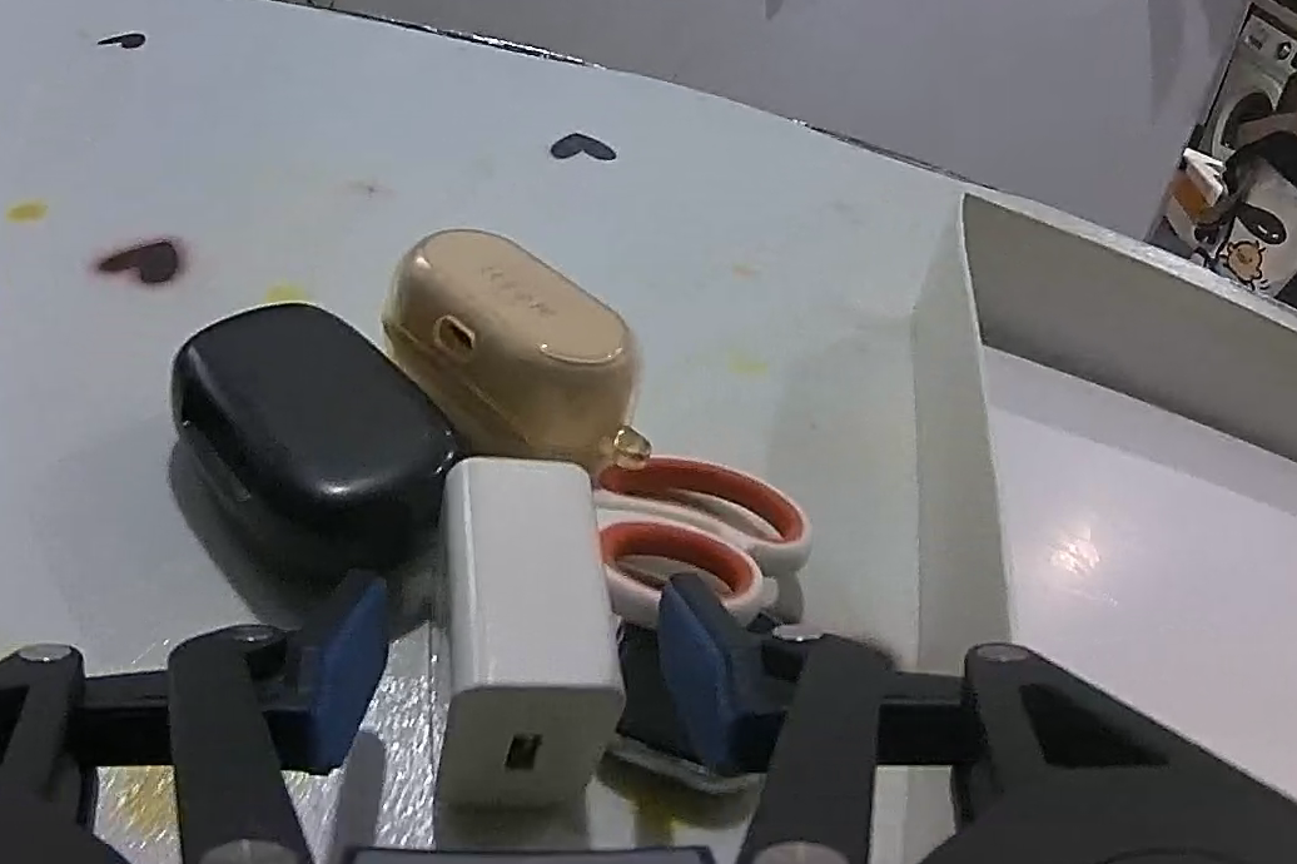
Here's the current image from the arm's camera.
- Suppose the image is mirrored across its vertical midline. Is the white tray at 967,415 then right or left of centre?
- left
- Scanning sideways across the image, starting from which edge, left or right, would the white tray at 967,415 turn up later?
- left
